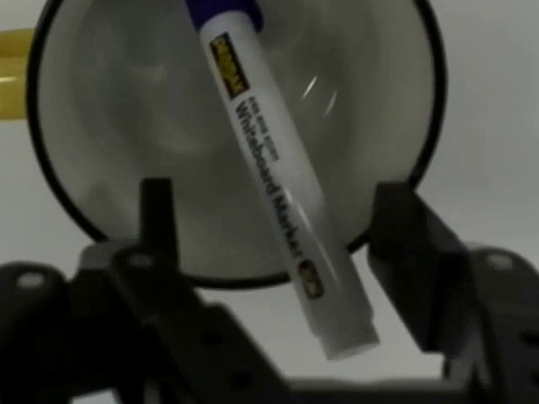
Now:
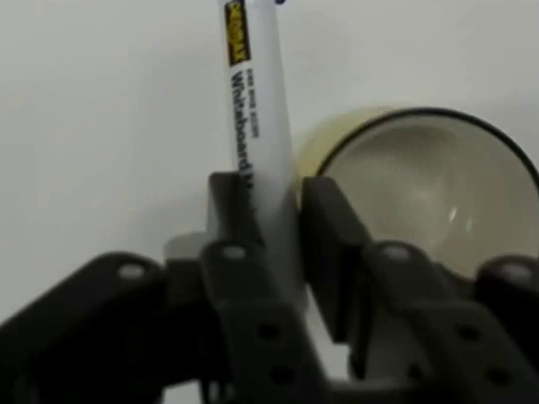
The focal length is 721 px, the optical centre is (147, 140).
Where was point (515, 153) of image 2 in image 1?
out of view
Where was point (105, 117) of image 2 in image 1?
out of view
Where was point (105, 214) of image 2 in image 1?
out of view
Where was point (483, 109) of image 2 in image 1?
out of view
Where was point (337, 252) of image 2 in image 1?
on the gripper
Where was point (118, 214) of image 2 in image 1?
out of view
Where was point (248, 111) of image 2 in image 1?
moved
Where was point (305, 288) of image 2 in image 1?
on the gripper
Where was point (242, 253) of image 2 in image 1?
on the gripper
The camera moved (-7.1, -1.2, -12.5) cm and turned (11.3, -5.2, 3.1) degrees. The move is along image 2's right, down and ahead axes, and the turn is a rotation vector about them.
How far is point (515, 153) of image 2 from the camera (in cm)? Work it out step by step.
In image 1: out of view, so can't triangulate
Depth ≈ 26.8 cm
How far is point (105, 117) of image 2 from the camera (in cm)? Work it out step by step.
In image 1: out of view, so can't triangulate
Depth ≈ 37.8 cm
